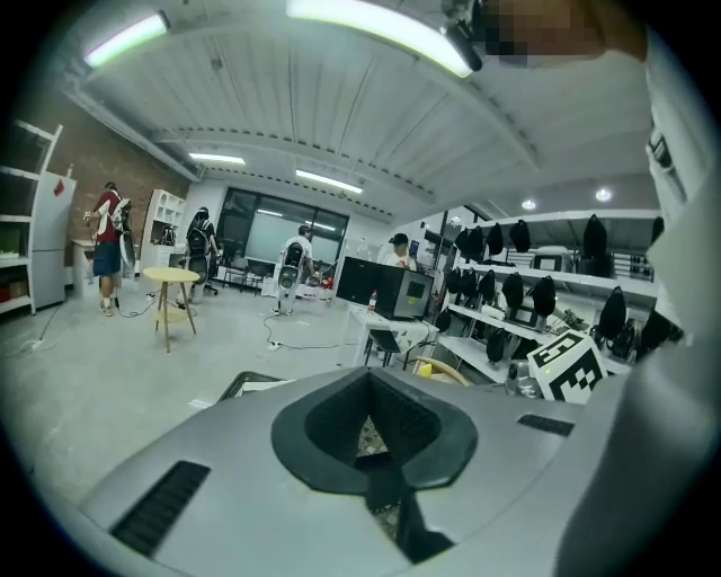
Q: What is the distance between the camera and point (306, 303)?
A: It's roughly 392.5 centimetres from the lens.
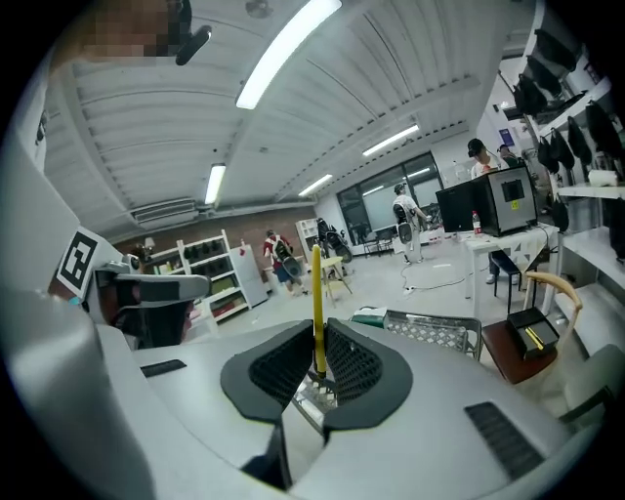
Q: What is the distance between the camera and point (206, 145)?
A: It's roughly 156.7 centimetres from the lens.
